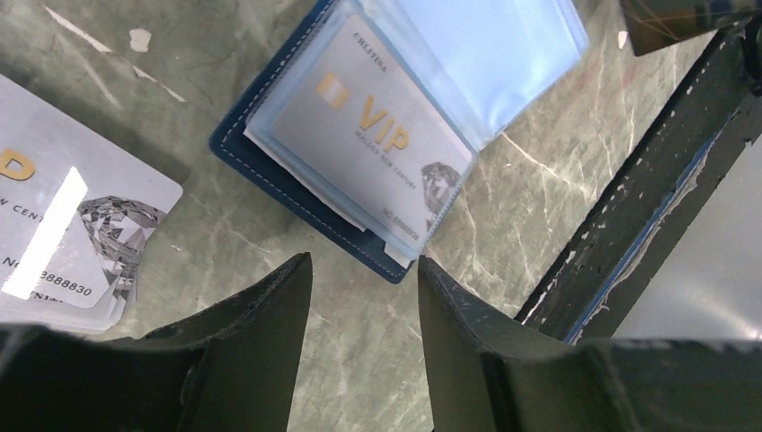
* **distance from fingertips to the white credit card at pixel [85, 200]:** 95 millimeters
